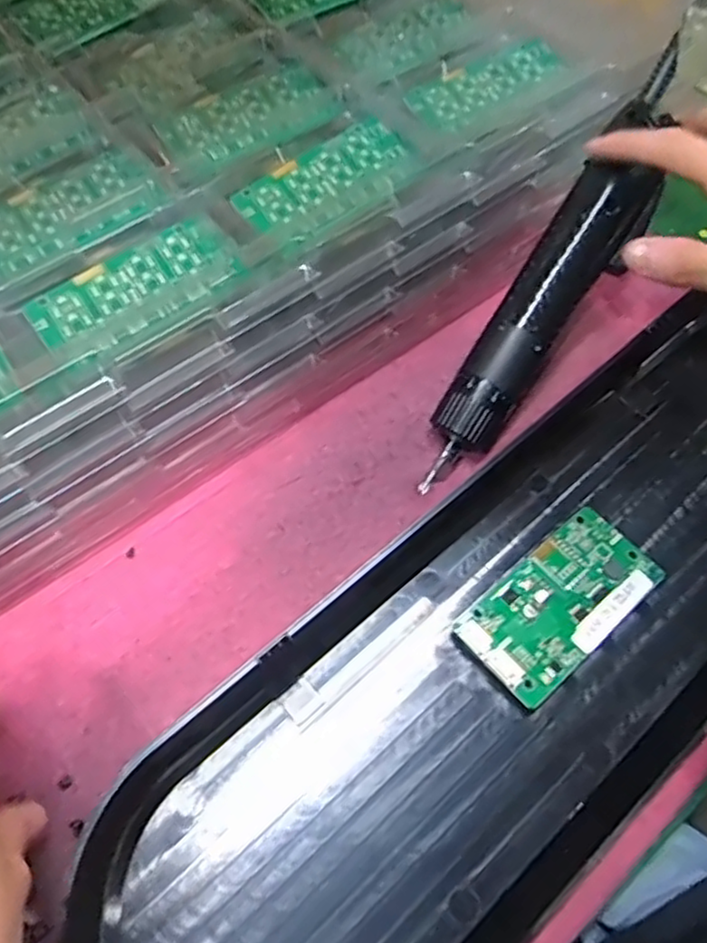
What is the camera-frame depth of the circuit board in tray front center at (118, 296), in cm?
32.7
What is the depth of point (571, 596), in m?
0.319
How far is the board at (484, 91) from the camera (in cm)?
39.9
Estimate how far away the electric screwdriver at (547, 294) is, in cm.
36.4
